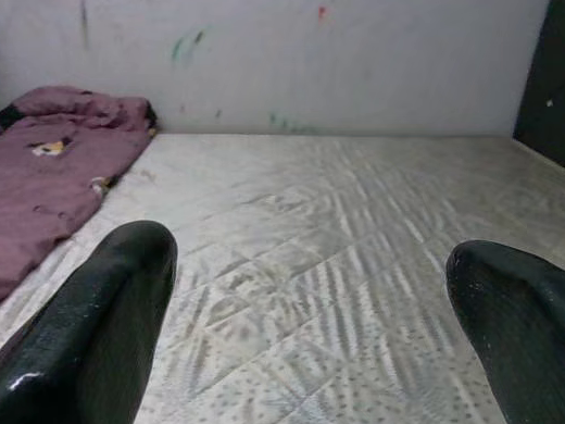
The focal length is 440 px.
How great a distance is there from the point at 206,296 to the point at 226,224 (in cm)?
24.5

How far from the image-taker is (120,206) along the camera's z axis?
40.21 inches

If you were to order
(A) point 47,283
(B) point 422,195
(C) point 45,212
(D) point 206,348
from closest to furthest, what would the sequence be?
(D) point 206,348 → (A) point 47,283 → (C) point 45,212 → (B) point 422,195

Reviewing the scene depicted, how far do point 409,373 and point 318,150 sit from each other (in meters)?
0.913

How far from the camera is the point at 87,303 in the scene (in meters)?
0.066

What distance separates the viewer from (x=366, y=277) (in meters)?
0.785

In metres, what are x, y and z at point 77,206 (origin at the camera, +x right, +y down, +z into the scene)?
(-0.447, -0.012, 0.967)

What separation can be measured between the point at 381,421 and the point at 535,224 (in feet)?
2.286

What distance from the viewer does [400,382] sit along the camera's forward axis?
57.4 centimetres

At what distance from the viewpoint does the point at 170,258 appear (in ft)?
0.323

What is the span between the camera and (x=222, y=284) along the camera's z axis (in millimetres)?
760

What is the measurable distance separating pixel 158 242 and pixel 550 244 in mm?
1015

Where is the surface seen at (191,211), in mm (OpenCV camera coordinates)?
(-206, 0, 1004)

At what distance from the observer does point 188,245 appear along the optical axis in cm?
87.3

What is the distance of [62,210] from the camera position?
94.4 cm

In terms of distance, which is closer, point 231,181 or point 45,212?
point 45,212

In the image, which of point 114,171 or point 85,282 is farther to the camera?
point 114,171

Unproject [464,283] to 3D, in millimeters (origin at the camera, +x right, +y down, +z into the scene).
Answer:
(39, 15, 93)

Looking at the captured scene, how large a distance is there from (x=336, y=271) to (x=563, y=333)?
0.743 meters

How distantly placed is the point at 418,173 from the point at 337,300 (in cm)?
65.6

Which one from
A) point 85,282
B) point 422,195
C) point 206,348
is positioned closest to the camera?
point 85,282

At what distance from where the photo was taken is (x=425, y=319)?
0.689 m
